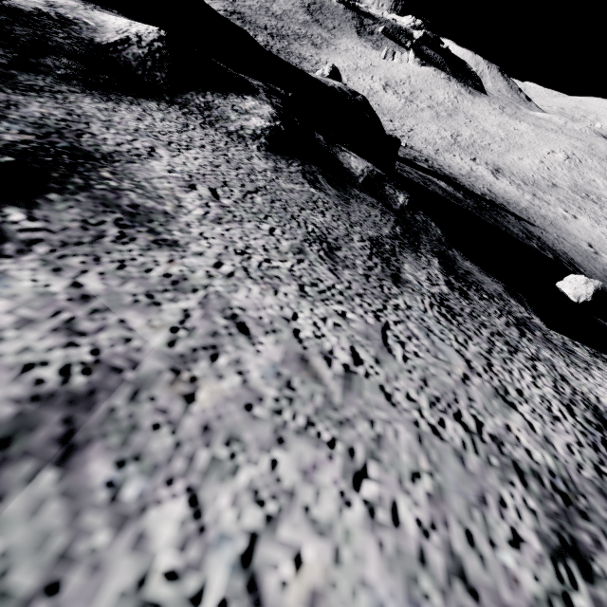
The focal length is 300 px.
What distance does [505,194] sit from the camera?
1027 inches

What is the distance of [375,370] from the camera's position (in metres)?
0.89

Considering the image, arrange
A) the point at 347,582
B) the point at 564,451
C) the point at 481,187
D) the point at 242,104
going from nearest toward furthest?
the point at 347,582 → the point at 564,451 → the point at 242,104 → the point at 481,187

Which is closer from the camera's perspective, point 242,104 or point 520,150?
point 242,104

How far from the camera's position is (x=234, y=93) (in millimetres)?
2652

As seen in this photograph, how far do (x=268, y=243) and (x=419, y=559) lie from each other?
3.51ft

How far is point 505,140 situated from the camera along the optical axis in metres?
45.2

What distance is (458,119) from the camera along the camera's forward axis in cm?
4897

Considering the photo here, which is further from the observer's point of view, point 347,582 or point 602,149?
point 602,149

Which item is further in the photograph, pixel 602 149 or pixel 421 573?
pixel 602 149

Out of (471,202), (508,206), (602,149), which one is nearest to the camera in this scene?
(471,202)

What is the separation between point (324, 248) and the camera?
142 centimetres

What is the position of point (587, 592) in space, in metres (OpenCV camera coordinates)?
(0.55, 0.56, 0.59)

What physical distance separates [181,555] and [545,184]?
46815 mm

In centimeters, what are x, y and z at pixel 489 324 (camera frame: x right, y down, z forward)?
(88, 10, 144)

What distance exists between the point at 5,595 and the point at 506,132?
209ft

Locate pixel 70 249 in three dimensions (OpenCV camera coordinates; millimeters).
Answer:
(-651, -150, 849)

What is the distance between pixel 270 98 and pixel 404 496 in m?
3.77

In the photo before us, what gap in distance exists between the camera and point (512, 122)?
5200 cm

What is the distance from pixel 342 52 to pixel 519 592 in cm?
8984

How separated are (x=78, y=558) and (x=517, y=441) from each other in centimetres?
100

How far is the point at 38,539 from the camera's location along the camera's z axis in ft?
1.34

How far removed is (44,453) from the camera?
48cm
